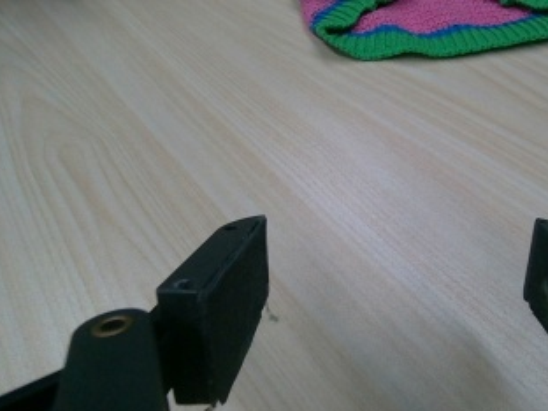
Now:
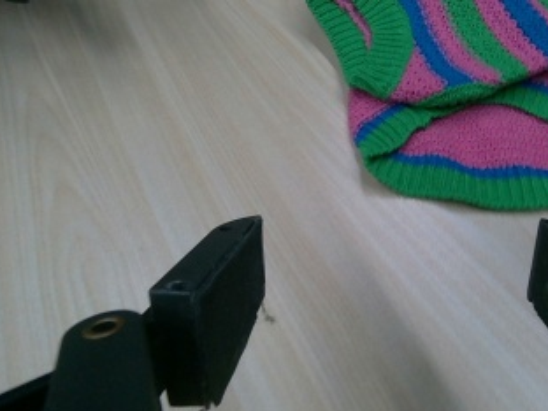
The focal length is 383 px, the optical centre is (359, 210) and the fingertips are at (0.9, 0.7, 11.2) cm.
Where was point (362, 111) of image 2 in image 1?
[314, 5]
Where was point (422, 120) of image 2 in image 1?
[368, 2]
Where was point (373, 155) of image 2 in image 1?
[329, 27]
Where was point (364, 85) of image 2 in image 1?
out of view
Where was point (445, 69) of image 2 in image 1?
out of view
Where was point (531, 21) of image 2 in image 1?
out of view
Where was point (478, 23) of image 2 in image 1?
out of view
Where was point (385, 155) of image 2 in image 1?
[340, 30]
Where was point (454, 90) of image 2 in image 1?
out of view
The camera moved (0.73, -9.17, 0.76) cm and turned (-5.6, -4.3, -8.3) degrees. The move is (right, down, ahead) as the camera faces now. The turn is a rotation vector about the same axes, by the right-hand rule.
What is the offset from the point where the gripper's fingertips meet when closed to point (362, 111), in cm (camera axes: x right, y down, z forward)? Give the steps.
Match in image 1: (314, 5)
Lens distortion: small
With the camera's turn undone = (314, 5) rotated by (5.6, 4.3, 8.3) degrees = (376, -48)
Shift in y = -48 − 111 = -159 px
Pixels from centre = -48 − 210 = -258 px
Depth = (focal length × move down − pixels from centre × move ahead) / shift = (383 × (-9.17) − (-258) × 0.76) / (-159) = (-3512.11 − (-196.08)) / (-159) = -3316.03 / (-159) = 20.9 cm
Right of the camera = (x − centre x) × depth / focal length = (362 − 359) × 20.9 / 383 = 0.2 cm
Down from the camera = (y − centre y) × depth / focal length = (111 − 210) × 20.9 / 383 = -5.4 cm
Offset = (right, down, depth) − fingertips = (0.2, -5.4, 20.9) − (0.9, 0.7, 11.2) = (-0.7, -6.1, 9.7) cm
Between the fingers? no
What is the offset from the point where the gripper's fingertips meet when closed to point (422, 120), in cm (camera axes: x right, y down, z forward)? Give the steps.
Match in image 1: (368, 2)
Lens distortion: small
With the camera's turn undone = (368, 2) rotated by (5.6, 4.3, 8.3) degrees = (433, -45)
Shift in y = -45 − 120 = -165 px
Pixels from centre = -45 − 210 = -255 px
Depth = (focal length × move down − pixels from centre × move ahead) / shift = (383 × (-9.17) − (-255) × 0.76) / (-165) = (-3512.11 − (-193.8)) / (-165) = -3318.31 / (-165) = 20.1 cm
Right of the camera = (x − centre x) × depth / focal length = (422 − 359) × 20.1 / 383 = 3.3 cm
Down from the camera = (y − centre y) × depth / focal length = (120 − 210) × 20.1 / 383 = -4.7 cm
Offset = (right, down, depth) − fingertips = (3.3, -4.7, 20.1) − (0.9, 0.7, 11.2) = (2.4, -5.4, 8.9) cm
Between the fingers? no
